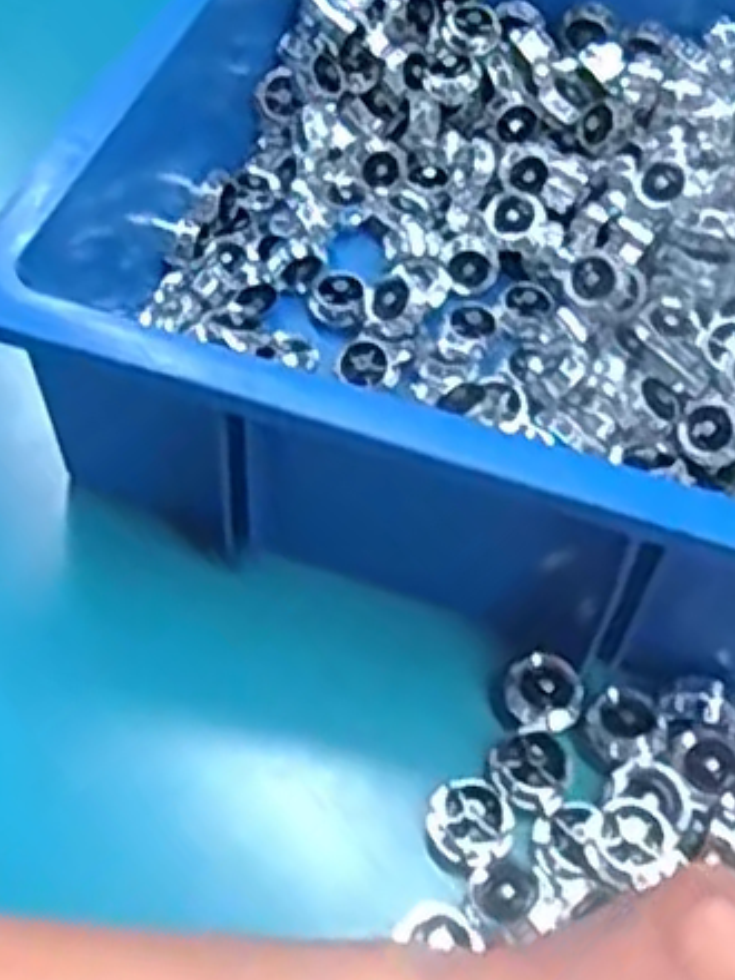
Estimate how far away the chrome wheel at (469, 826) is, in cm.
37.8
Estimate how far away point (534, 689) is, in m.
0.398
